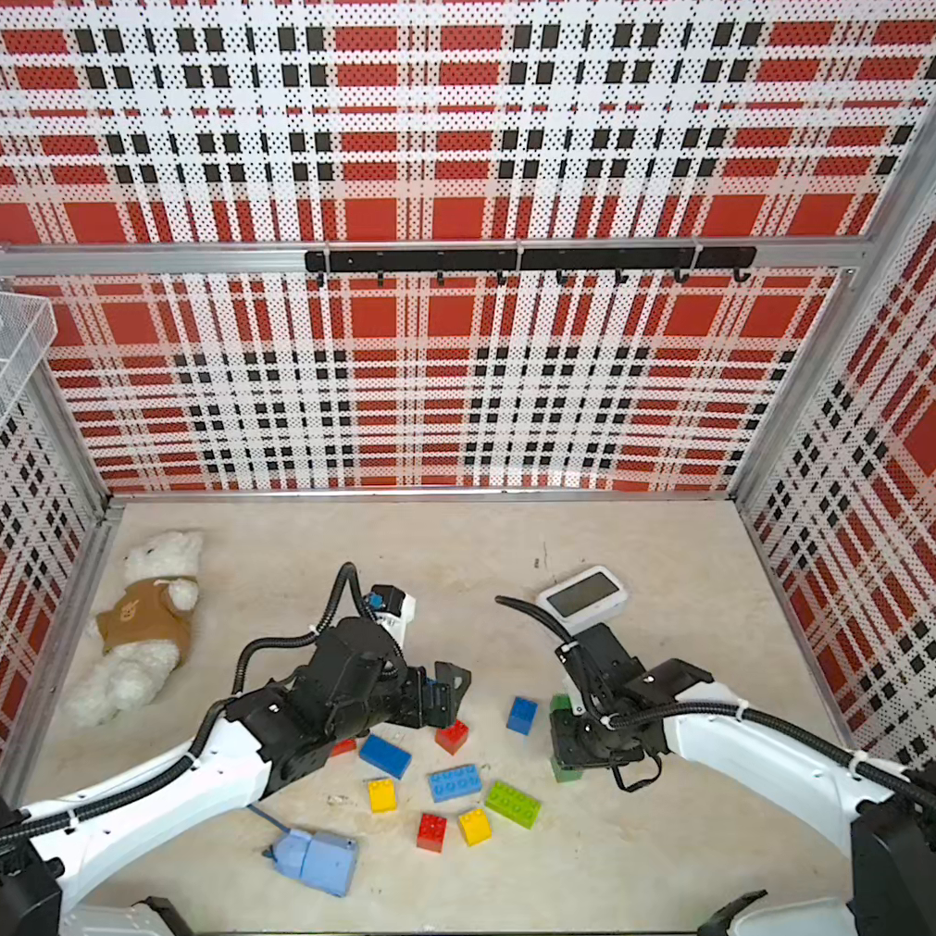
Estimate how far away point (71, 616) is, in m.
1.10
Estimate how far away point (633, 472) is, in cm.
125.6
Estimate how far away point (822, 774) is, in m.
0.49
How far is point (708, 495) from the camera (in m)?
1.26
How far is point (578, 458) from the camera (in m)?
1.25
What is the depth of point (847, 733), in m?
0.99
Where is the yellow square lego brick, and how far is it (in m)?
(382, 794), 0.867 m
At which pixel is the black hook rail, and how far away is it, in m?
(680, 262), 0.913 m
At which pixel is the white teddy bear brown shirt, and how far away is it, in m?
(143, 638), 0.948 m
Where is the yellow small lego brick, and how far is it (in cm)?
(474, 825), 84.8 cm
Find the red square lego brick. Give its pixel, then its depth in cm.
(432, 831), 81.9 cm
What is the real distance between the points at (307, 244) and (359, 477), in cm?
46.0
